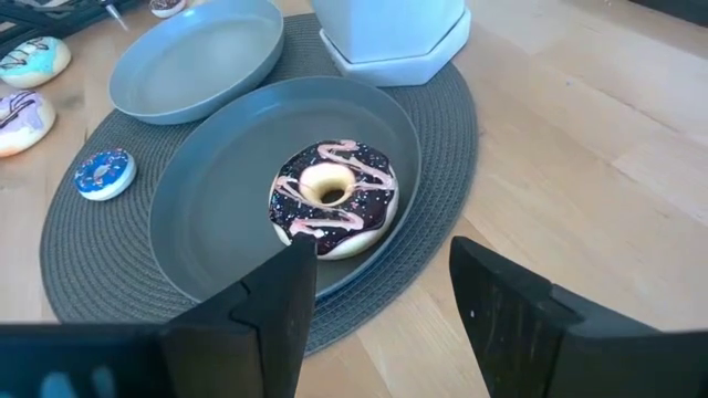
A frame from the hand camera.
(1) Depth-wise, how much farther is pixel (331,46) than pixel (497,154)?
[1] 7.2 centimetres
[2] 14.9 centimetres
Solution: [1]
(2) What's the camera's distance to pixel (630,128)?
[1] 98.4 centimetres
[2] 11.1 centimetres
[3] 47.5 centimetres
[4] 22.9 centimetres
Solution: [4]
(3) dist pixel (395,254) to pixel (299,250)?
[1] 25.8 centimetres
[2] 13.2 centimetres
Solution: [2]
